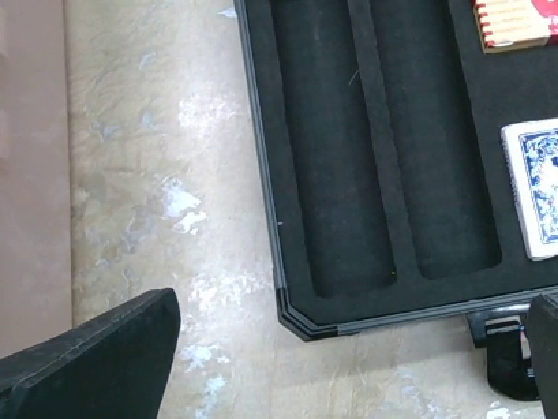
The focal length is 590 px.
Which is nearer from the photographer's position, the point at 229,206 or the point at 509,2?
the point at 509,2

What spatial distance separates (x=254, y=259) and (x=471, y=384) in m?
0.141

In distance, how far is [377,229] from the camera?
30.0cm

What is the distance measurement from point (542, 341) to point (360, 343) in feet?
0.677

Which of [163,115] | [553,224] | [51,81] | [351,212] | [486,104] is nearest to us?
[553,224]

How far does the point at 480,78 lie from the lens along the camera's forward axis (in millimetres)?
286

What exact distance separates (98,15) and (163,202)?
0.125m

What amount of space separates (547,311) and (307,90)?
0.732 feet

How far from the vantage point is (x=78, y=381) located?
0.347ft

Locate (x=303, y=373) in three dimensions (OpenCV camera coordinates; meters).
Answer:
(0.015, 0.091, 0.331)

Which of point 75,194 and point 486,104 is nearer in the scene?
point 486,104

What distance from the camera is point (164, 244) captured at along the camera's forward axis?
13.96 inches

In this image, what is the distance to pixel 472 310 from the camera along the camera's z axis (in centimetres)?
27.0

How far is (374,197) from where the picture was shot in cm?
30.2

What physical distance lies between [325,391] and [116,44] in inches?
9.49

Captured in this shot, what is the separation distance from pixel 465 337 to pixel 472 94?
13.5 centimetres

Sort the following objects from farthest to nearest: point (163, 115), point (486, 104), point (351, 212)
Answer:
point (163, 115) > point (351, 212) > point (486, 104)

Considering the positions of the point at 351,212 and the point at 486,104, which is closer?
the point at 486,104

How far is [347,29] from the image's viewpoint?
31.9 cm

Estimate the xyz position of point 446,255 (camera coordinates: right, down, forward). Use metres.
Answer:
(0.086, 0.024, 0.293)

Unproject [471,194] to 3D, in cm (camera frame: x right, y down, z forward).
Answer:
(9.9, -0.8, 29.2)

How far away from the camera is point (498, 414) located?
1.020 feet

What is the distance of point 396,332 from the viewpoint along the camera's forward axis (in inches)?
12.85
